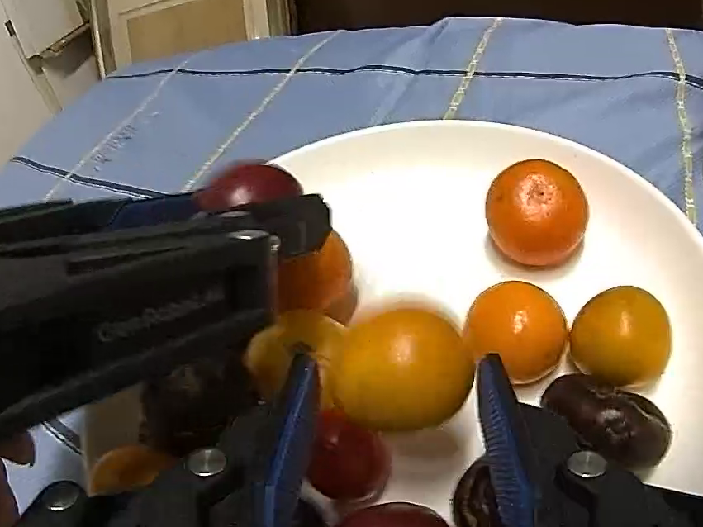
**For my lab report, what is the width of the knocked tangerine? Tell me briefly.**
Close to 4.4 centimeters.

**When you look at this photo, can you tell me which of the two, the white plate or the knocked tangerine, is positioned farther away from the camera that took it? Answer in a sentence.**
The white plate, it's more distant.

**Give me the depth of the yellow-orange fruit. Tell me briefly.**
11.1 centimeters, roughly.

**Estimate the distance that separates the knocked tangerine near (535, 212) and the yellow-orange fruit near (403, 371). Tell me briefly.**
approx 11.3 centimeters

